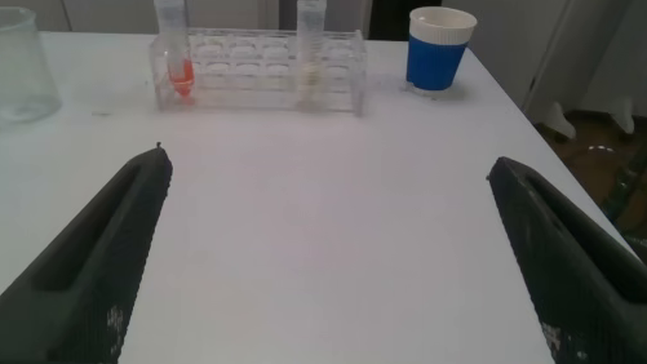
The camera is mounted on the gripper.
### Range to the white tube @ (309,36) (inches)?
18.0 in

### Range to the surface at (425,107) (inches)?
20.2 in

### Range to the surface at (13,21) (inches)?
16.4 in

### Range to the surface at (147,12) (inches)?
51.8 in

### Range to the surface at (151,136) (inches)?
17.0 in

